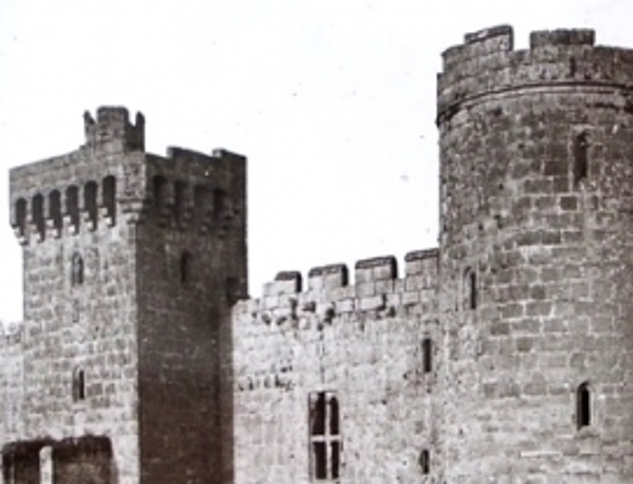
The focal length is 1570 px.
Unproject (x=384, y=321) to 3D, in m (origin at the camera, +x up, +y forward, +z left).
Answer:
(-1.67, 33.00, -1.43)

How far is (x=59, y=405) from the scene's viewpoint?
36518 millimetres

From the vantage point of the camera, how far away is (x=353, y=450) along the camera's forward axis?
33365mm

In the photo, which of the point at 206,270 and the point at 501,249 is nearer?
the point at 501,249

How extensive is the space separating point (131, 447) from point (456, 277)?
29.6 feet

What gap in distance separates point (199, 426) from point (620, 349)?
11486 mm

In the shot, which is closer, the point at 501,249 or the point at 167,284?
the point at 501,249

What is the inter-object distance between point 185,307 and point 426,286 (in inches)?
250

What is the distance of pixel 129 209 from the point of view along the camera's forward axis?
35085 mm

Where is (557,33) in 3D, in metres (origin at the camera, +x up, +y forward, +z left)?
(3.76, 28.58, -4.36)

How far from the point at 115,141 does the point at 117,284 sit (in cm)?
319

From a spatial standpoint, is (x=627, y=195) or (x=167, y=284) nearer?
(x=627, y=195)

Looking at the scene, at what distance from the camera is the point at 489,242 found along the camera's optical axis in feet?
94.3

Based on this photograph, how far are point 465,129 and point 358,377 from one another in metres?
6.58

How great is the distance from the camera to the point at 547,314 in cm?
2800

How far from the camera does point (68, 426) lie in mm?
36160

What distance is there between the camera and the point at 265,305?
35.6 metres

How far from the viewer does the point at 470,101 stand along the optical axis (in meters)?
29.3

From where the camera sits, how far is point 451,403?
29.4 metres

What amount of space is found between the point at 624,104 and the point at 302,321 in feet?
31.1

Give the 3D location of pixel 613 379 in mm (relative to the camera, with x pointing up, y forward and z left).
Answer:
(-2464, 27881, -5321)
